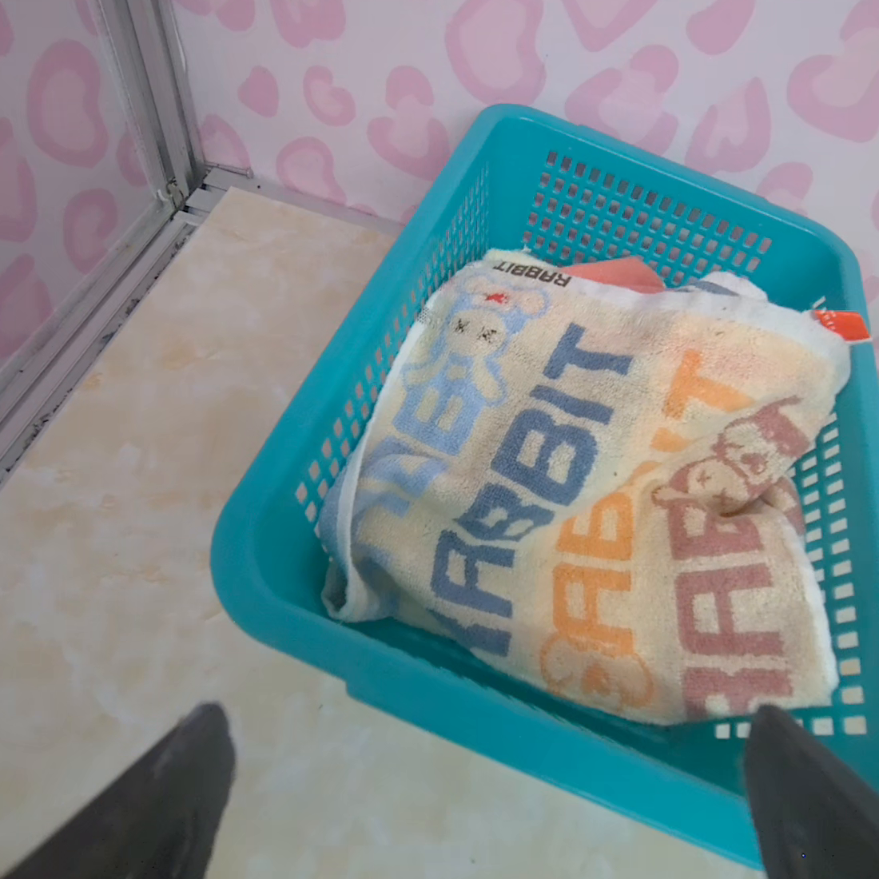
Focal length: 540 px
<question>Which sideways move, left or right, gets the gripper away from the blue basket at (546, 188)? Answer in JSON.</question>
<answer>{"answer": "left"}</answer>
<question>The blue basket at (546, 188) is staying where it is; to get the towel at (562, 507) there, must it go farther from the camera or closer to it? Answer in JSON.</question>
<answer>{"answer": "farther"}</answer>
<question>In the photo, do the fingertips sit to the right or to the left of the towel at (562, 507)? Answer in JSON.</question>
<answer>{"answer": "left"}</answer>
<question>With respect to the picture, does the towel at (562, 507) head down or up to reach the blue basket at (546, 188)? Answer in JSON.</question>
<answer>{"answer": "up"}</answer>
